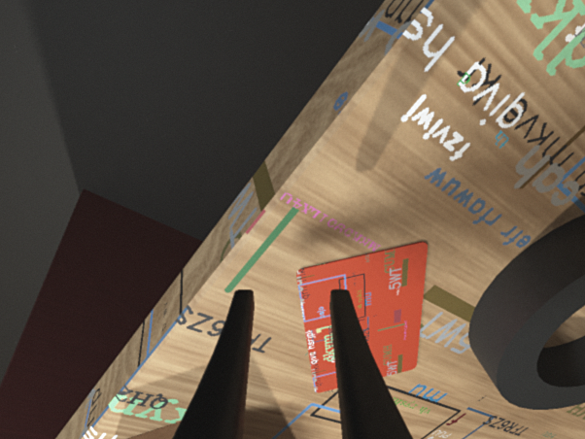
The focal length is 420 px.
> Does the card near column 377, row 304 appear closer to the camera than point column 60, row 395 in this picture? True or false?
true
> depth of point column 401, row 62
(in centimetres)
Around 12.3 centimetres.
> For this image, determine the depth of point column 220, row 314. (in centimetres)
16.8 centimetres, roughly.
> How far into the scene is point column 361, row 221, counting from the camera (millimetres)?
About 155 millimetres.
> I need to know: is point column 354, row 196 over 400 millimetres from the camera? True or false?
false
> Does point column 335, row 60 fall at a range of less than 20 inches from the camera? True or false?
false
